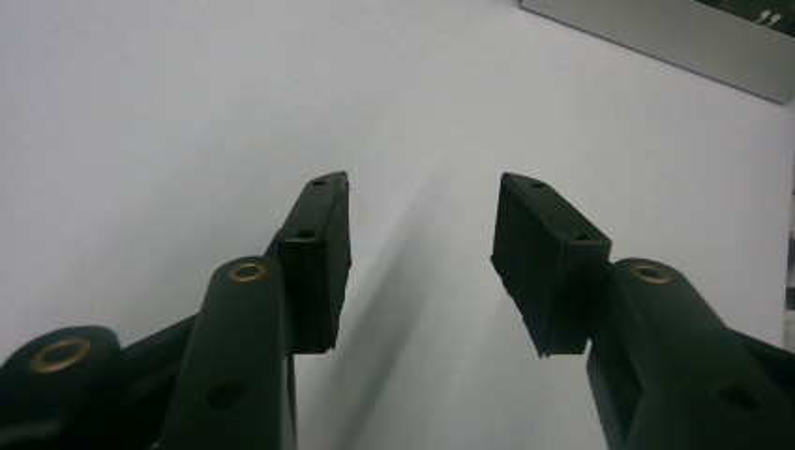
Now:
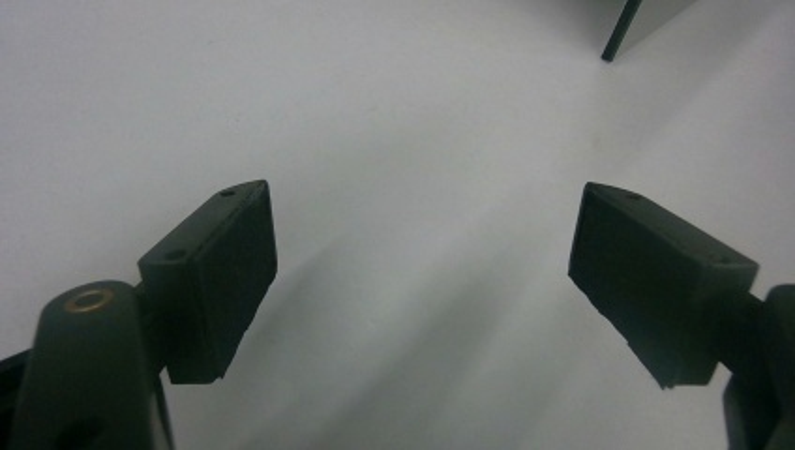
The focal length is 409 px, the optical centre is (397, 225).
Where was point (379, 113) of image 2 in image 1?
[89, 265]
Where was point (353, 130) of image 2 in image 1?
[54, 300]
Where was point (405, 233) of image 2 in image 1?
hidden
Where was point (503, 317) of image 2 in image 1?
out of view
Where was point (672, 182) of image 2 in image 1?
[451, 236]
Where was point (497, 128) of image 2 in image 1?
[243, 235]
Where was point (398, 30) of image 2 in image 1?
[111, 140]
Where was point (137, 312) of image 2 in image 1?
on the gripper
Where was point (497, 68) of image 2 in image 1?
[241, 153]
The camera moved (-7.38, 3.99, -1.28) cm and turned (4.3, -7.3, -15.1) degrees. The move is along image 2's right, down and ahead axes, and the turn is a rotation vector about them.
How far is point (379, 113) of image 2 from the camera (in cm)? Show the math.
Match in image 1: (89, 265)
Lens distortion: small
With the camera's turn undone = (89, 265) rotated by (-4.3, 7.3, 15.1) degrees = (159, 222)
Parallax in x = 159 - 379 = -220 px
Pixels from centre = 159 - 397 = -238 px
Depth = (focal length * move right - pixels from centre * move ahead) / parallax = (409 * (-7.38) - (-238) * (-1.28)) / (-220) = (-3018.42 - 304.64) / (-220) = -3323.06 / (-220) = 15.1 cm
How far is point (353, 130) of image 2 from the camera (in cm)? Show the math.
Match in image 1: (54, 300)
Lens distortion: small
With the camera's turn undone = (54, 300) rotated by (-4.3, 7.3, 15.1) degrees = (121, 245)
Parallax in x = 121 - 353 = -232 px
Pixels from centre = 121 - 397 = -276 px
Depth = (focal length * move right - pixels from centre * move ahead) / parallax = (409 * (-7.38) - (-276) * (-1.28)) / (-232) = (-3018.42 - 353.28) / (-232) = -3371.7 / (-232) = 14.5 cm
